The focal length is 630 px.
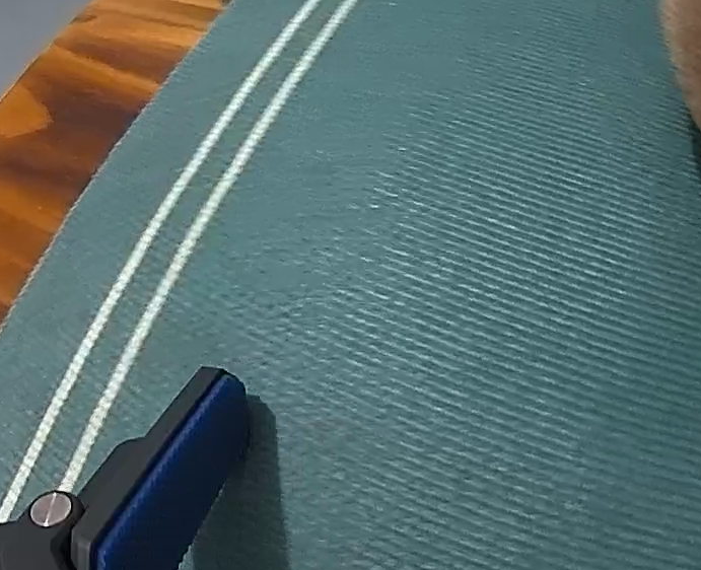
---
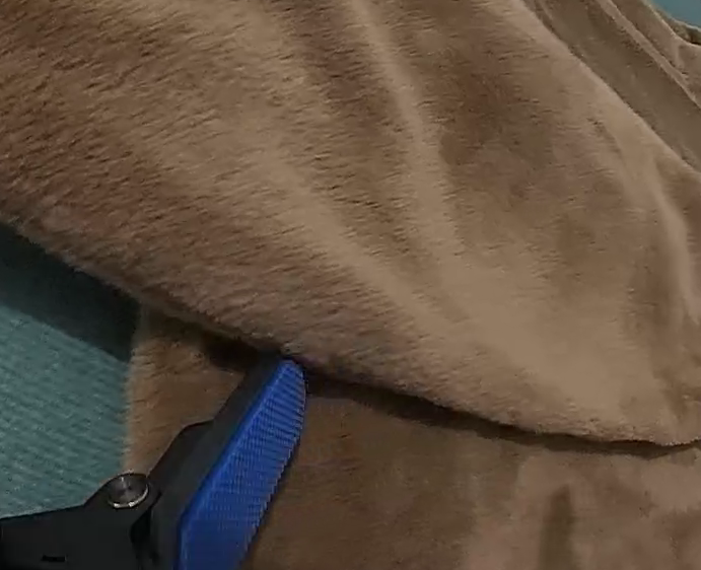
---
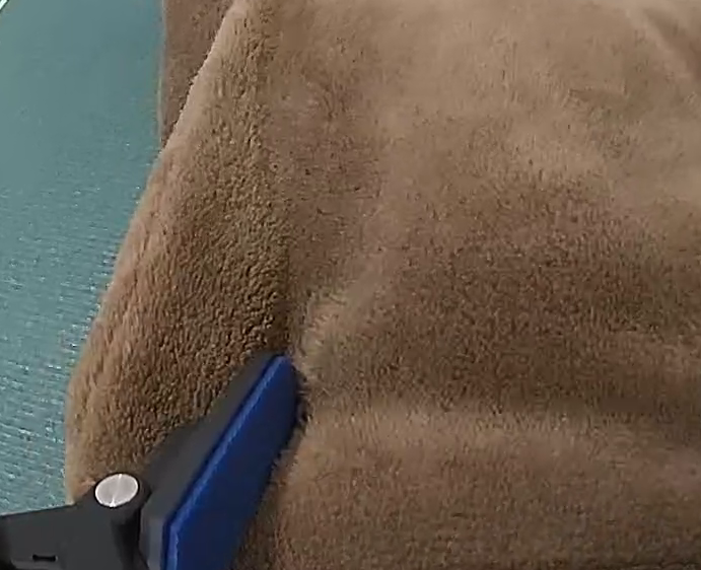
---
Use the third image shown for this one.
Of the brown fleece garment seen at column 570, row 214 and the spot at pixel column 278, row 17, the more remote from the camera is the spot at pixel column 278, row 17.
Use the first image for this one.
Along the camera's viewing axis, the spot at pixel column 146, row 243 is fourteen centimetres out.
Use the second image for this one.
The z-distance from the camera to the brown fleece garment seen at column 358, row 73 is thirteen centimetres.
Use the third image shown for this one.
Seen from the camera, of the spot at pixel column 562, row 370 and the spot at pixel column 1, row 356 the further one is the spot at pixel column 1, row 356.
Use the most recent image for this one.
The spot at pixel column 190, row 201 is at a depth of twelve centimetres.
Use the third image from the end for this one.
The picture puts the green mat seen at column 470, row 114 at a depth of fifteen centimetres.
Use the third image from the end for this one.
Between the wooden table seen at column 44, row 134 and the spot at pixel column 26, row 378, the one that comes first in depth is the spot at pixel column 26, row 378.
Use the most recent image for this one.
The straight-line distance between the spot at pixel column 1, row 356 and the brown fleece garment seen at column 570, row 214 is fourteen centimetres.
